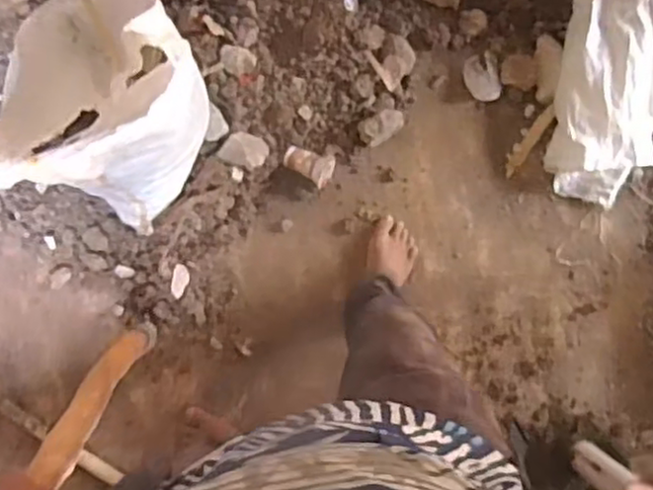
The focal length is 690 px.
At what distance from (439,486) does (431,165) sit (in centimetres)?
107.8

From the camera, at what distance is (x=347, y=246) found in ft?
4.434

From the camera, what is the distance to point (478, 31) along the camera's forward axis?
1343 mm

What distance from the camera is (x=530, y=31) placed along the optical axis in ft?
4.428

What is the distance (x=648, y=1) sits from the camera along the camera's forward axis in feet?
3.969

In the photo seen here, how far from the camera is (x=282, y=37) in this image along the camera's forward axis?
4.265 ft

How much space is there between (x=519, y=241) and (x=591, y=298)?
0.192 meters

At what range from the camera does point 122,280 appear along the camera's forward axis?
1331 mm

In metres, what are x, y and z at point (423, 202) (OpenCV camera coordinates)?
(0.201, -0.088, 1.387)

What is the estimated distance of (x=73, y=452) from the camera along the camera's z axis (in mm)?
797

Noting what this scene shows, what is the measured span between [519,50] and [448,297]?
0.520m

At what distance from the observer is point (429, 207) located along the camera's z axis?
138.8cm

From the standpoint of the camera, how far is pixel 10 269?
1295 mm

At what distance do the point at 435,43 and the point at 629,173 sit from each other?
1.538 ft

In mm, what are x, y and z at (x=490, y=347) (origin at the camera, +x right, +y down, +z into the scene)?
(337, 206, 1382)

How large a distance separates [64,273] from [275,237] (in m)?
0.381

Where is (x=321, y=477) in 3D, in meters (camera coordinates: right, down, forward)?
(-0.001, 0.115, 0.349)
